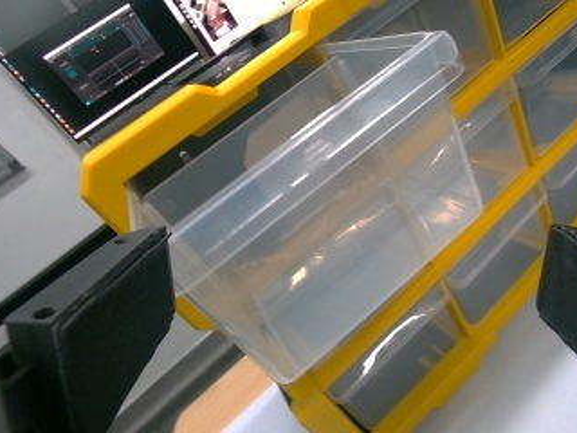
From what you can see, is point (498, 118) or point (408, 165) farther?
point (498, 118)

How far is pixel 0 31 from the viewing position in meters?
1.558

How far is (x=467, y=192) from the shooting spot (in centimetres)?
15.7

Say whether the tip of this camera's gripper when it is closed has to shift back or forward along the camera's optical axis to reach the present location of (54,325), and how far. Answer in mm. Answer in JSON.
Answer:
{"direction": "back", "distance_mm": 55}

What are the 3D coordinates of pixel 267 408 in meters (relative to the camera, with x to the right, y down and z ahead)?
(-0.022, 0.207, 0.422)

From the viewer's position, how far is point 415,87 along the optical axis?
0.390 ft

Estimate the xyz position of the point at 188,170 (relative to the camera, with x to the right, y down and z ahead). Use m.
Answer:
(-0.044, -0.020, 0.175)

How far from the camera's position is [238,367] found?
523 mm

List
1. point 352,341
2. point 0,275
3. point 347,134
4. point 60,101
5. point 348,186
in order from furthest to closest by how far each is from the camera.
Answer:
point 60,101 > point 0,275 > point 352,341 > point 348,186 > point 347,134

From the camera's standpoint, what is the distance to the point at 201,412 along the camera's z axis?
1.633 feet

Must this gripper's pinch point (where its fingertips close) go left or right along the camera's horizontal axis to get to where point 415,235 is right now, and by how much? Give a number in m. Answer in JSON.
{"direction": "right", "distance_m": 0.034}

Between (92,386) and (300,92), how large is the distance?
0.151 m

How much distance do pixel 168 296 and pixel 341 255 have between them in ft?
0.237

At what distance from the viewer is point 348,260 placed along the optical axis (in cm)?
14.6

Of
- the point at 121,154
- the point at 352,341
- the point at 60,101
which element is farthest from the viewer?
the point at 60,101

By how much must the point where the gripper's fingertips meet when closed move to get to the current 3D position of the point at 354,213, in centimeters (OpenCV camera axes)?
(0.7, -0.8, 2.8)

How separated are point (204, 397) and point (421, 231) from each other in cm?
45.7

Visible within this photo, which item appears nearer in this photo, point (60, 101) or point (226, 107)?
point (226, 107)

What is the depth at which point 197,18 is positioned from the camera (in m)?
1.494

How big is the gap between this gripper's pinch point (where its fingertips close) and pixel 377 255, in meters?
0.043

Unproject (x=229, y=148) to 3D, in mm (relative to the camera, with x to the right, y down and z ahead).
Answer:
(-26, -31, 179)

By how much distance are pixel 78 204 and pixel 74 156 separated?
146 mm

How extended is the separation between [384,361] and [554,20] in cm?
27.5

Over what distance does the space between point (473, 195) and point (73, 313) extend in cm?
14.8

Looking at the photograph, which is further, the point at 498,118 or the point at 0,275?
the point at 0,275

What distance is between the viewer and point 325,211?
0.135 meters

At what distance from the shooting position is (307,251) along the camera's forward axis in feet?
0.453
